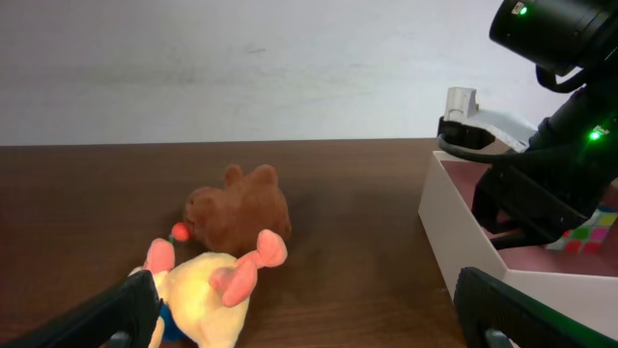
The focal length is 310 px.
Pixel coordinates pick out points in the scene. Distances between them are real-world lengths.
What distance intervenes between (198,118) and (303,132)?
0.201 metres

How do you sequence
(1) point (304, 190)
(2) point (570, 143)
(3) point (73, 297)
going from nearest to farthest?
(2) point (570, 143), (3) point (73, 297), (1) point (304, 190)

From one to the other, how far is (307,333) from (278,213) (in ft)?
0.387

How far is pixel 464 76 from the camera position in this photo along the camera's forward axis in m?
0.601

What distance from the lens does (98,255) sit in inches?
13.52

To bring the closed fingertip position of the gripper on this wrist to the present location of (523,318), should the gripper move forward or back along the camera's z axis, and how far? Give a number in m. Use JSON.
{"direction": "back", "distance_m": 0.029}

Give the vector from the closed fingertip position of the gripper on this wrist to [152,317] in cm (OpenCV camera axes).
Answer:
(-4.6, 0.9, -0.3)

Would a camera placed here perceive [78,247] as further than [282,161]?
No

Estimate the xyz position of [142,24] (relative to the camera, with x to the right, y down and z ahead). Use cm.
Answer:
(-27.2, -24.3, 50.4)

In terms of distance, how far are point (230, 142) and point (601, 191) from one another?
53.8 cm

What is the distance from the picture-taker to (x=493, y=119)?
0.262 m

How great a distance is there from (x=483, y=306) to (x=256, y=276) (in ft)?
0.562

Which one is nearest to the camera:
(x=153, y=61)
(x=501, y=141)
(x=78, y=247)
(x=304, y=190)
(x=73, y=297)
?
(x=501, y=141)

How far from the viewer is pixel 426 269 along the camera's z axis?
33.6 cm

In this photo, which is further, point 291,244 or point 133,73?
point 133,73

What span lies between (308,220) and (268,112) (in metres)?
0.272

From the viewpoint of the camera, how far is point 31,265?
329 millimetres

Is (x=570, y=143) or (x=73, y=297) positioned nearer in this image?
(x=570, y=143)

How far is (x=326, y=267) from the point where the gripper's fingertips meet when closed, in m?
0.250

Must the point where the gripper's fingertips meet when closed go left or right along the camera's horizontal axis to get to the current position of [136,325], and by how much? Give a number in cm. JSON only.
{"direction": "left", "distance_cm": 4.6}

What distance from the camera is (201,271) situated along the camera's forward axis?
242 millimetres

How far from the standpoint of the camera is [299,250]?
1.173ft

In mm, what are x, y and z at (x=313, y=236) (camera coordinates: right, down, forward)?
(4, 74, 380)

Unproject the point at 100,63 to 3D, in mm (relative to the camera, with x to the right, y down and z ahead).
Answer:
(-354, -188, 525)

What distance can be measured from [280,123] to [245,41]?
0.519 ft

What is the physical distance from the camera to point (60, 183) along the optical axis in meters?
0.470

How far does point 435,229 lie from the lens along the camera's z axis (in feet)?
1.165
